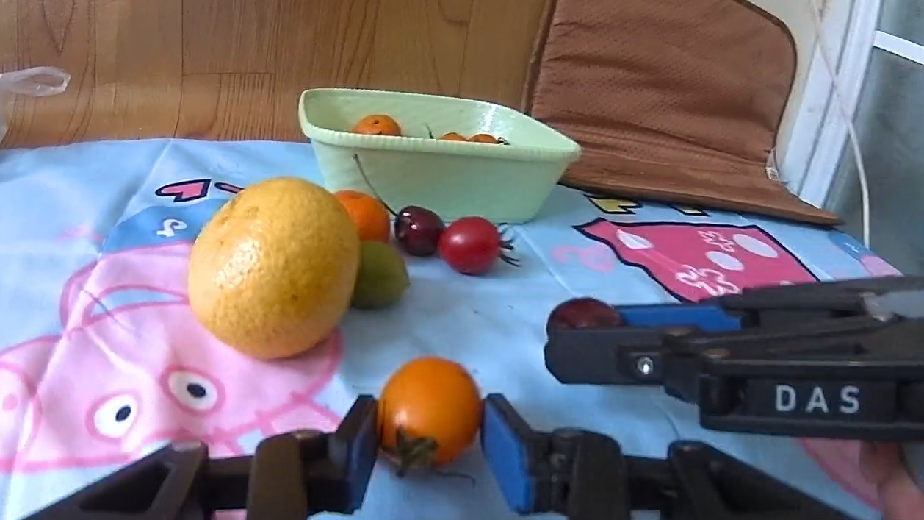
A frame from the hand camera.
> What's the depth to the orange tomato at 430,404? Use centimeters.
~14.0 centimeters
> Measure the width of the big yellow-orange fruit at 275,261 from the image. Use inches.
~2.6 inches
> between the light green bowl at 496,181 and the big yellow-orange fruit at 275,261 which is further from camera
the light green bowl
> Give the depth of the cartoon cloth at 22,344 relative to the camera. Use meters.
~0.173 meters
